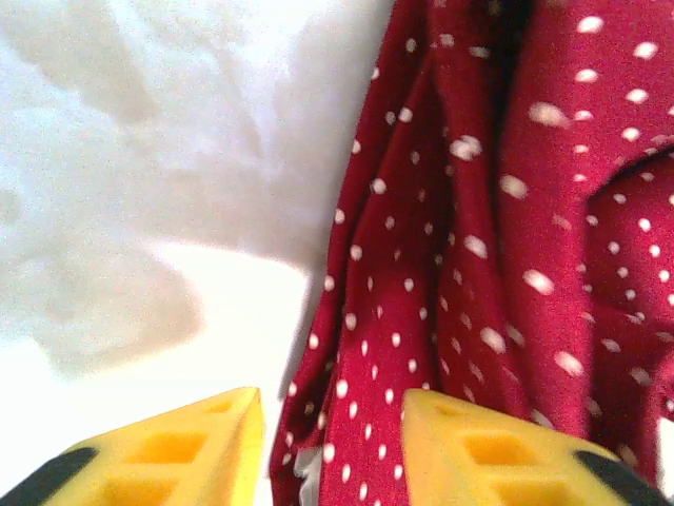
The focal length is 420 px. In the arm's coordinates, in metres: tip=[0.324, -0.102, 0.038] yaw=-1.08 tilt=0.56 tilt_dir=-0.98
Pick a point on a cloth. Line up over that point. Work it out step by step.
Cloth: pixel (516, 320)
Where the gripper would land: (279, 345)
Error right in the image ≈ 0.033 m
Error up in the image ≈ 0.023 m
Image right, in the arm's axes = (cos(yaw), sin(yaw)) = (cos(-1.08), sin(-1.08)) = (0.471, -0.882)
Image up, in the arm's axes = (-sin(yaw), cos(yaw)) = (0.882, 0.471)
Move = error right × image right + error up × image up = 0.033 × (0.471, -0.882) + 0.023 × (0.882, 0.471) = (0.036, -0.018) m
Target = tip + move = (0.324, -0.102) + (0.036, -0.018) = (0.360, -0.120) m
Distance to move = √(0.036² + (-0.018)²) = 0.040 m
Lined up already (within 0.02 m)? 0.040 ≥ 0.02, so no
